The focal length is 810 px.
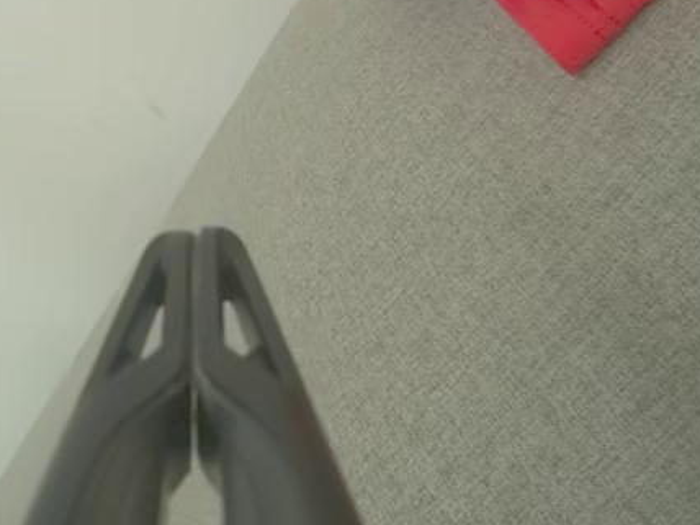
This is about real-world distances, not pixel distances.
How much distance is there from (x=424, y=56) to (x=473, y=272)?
4.76 inches

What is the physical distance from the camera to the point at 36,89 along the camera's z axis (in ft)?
1.923

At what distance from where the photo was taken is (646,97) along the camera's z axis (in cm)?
23.5

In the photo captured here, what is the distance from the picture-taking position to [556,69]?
271mm

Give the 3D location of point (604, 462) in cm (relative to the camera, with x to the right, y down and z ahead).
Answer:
(6.0, 4.8, 20.4)

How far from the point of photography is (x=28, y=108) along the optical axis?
0.592m

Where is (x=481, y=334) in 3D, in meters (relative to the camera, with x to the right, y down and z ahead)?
(0.039, 0.021, 0.249)

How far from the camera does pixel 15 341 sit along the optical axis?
2.267 feet

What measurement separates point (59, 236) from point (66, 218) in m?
0.018

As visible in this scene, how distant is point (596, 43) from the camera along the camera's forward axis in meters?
0.253

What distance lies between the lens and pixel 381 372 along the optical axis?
27.7 cm

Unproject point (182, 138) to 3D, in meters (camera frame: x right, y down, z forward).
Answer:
(-0.136, -0.102, 0.634)

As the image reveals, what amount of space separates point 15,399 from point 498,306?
0.608 m

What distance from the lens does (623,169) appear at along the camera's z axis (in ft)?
0.761

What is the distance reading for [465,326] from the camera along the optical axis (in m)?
0.255
